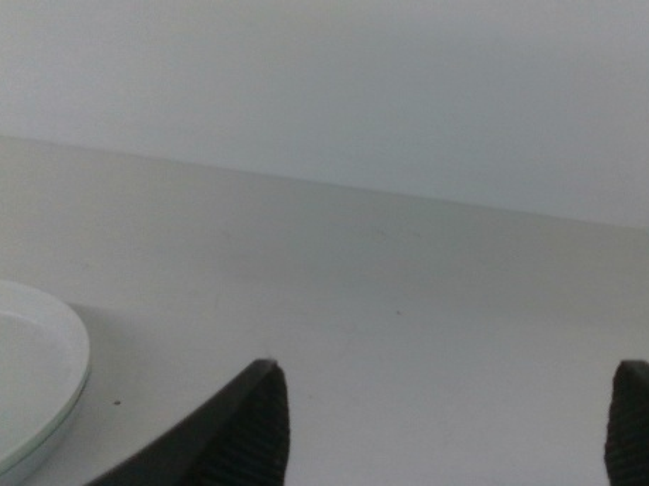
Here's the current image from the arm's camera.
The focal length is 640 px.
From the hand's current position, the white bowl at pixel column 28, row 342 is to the left.
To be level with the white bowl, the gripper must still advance 227 millimeters.
